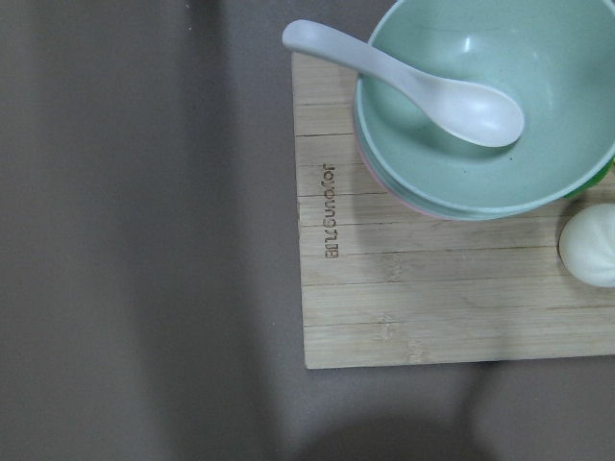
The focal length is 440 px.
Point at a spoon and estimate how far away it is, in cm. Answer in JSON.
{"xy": [475, 112], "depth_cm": 26.9}
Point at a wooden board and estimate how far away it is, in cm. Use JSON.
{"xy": [410, 287], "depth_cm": 34.1}
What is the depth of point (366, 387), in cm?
35.1
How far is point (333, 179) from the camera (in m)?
0.339
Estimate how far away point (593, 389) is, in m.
0.350
